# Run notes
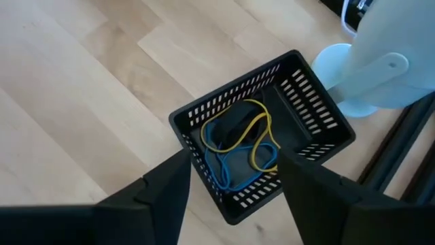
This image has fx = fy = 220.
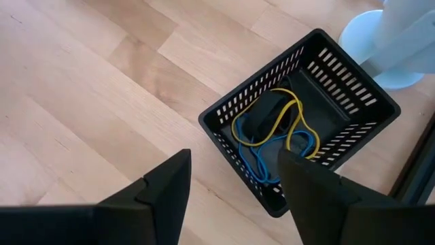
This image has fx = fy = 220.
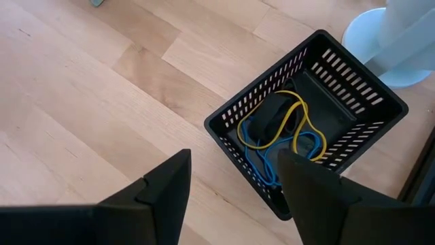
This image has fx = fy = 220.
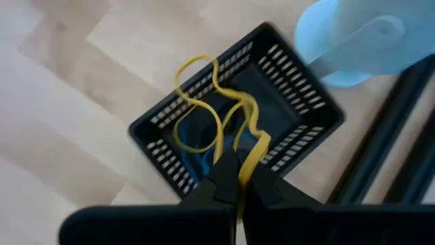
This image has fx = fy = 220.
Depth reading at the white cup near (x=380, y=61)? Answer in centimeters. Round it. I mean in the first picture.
19
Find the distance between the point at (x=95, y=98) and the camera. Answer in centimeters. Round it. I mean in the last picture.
23
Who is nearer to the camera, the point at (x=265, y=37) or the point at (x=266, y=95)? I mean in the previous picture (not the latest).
point at (x=266, y=95)
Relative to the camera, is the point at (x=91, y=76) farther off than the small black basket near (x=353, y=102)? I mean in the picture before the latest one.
yes
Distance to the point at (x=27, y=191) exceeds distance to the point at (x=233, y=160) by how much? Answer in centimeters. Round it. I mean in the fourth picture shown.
13
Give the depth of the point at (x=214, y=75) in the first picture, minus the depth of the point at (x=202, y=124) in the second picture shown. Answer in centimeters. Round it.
7
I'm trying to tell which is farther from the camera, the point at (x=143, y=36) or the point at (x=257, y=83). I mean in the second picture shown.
point at (x=143, y=36)
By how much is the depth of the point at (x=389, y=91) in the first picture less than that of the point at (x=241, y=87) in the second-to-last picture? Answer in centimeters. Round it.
6
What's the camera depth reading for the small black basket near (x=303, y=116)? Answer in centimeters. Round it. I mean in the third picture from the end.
25
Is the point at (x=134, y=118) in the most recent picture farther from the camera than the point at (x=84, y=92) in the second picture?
no
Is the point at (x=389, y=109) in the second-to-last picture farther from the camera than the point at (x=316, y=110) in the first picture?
no
